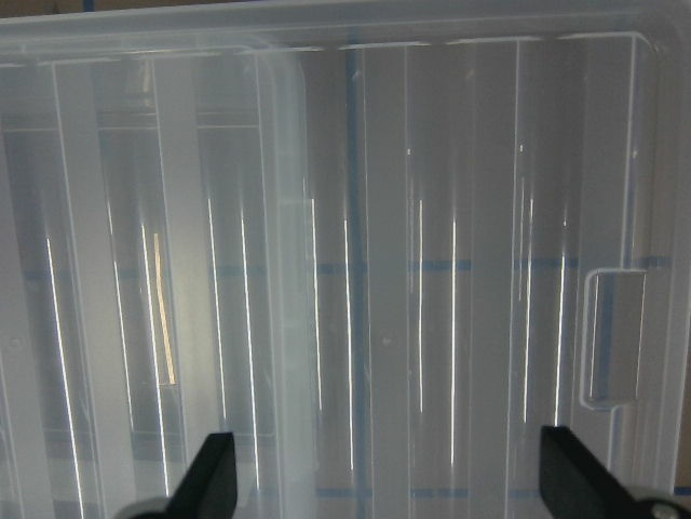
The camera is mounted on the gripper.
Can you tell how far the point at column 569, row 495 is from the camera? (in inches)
5.0 in or so.
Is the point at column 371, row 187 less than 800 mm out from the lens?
Yes.
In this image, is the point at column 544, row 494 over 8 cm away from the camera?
Yes.
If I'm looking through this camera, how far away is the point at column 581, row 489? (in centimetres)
Looks like 12.0 cm.
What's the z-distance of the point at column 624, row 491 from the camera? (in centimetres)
11.1 cm or so.
